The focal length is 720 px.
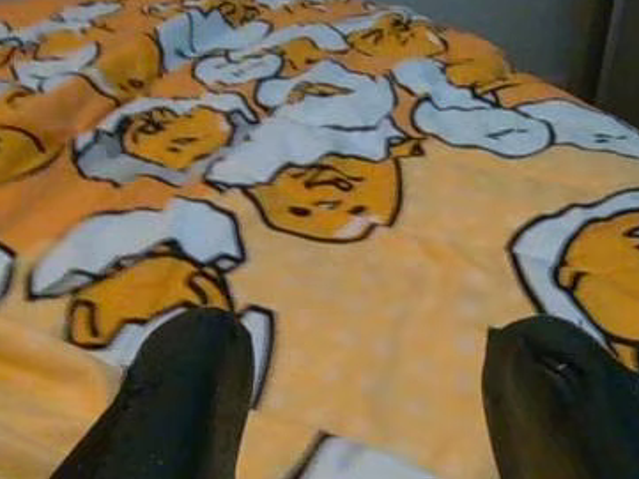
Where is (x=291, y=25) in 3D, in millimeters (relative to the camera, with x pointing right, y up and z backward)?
(-38, 283, -980)

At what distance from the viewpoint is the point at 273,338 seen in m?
0.406

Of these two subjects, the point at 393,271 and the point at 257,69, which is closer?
the point at 393,271

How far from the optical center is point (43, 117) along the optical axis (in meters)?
0.682

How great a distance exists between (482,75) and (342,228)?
13.78 inches

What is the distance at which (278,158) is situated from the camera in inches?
23.67

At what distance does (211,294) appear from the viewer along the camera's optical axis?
1.445ft

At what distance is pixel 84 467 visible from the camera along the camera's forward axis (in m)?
0.068

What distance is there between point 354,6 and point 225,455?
1028mm

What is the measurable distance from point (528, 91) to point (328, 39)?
28.7cm

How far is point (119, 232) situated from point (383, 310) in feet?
0.662

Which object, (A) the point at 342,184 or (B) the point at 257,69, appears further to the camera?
(B) the point at 257,69

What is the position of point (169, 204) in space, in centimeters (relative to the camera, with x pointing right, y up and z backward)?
(-11.2, 2.6, -53.7)

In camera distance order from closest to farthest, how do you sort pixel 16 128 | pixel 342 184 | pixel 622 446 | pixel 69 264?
pixel 622 446 → pixel 69 264 → pixel 342 184 → pixel 16 128

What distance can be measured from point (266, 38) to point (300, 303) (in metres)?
0.587

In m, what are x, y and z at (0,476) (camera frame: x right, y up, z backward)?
(-0.125, -0.093, -0.275)

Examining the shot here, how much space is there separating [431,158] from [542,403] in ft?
1.711

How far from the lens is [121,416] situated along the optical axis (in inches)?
2.91

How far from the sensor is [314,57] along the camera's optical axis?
0.852m

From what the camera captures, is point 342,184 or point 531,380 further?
point 342,184

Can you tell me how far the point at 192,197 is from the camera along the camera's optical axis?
1.798 feet

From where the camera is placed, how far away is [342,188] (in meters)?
0.554

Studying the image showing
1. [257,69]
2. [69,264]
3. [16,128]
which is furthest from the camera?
[257,69]
